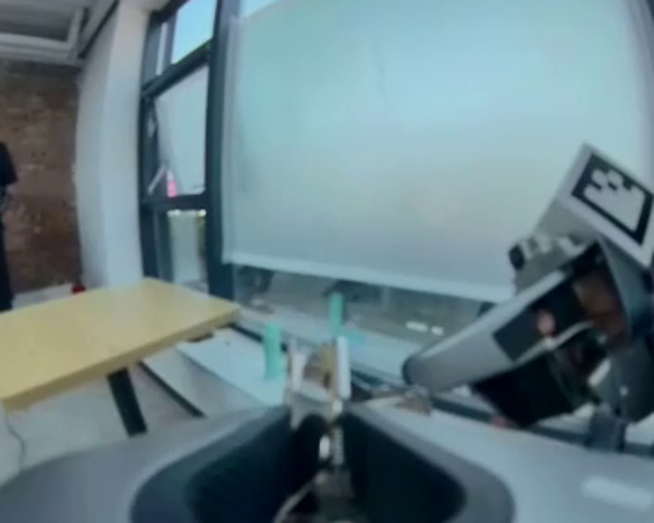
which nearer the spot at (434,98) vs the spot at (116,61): the spot at (434,98)
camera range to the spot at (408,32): 77.3 centimetres
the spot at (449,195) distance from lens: 80.8 centimetres
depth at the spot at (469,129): 74.3 centimetres
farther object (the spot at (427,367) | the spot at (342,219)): the spot at (342,219)
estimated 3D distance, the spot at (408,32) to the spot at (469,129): 41.0 centimetres
